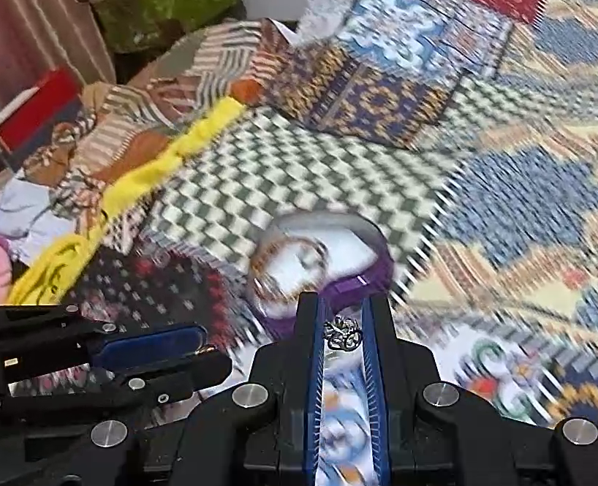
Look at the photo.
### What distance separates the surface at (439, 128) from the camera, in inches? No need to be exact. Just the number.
17

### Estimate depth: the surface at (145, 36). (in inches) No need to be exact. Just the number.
59

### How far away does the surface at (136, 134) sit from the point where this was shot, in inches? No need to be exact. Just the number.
34

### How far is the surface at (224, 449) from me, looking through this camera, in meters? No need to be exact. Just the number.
0.07

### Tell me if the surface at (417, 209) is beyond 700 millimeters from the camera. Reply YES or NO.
NO

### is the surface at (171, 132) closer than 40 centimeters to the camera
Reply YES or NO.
NO

